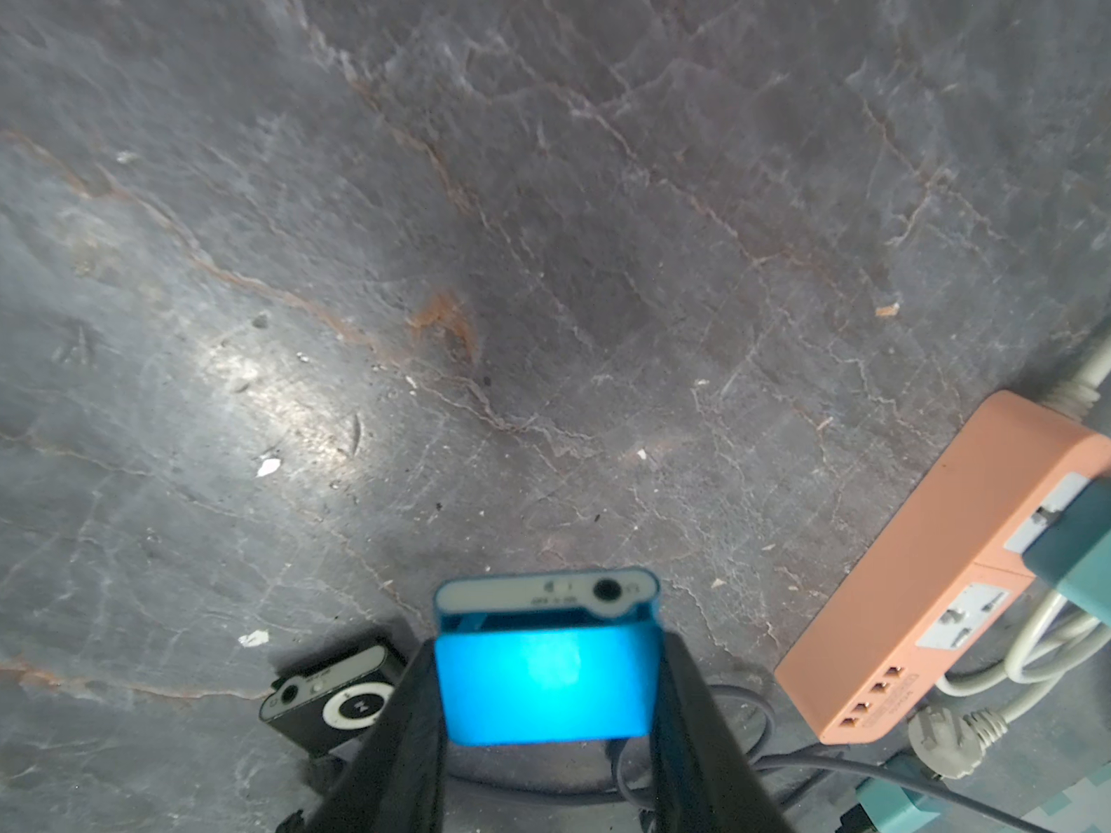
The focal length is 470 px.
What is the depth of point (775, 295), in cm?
13.6
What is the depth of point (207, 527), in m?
0.121
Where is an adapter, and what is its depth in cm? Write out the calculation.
Pixel: (941, 572)
Opposite edges: (800, 712), (1074, 421)
Apparent span = √((1074 − 800)² + (712 − 421)²) = 400 px
True span ≈ 15.2 cm
Distance from the camera = focal length × true span / apparent span = 470 × 15.2 / 400 = 17.9 cm
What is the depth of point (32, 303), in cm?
9.2
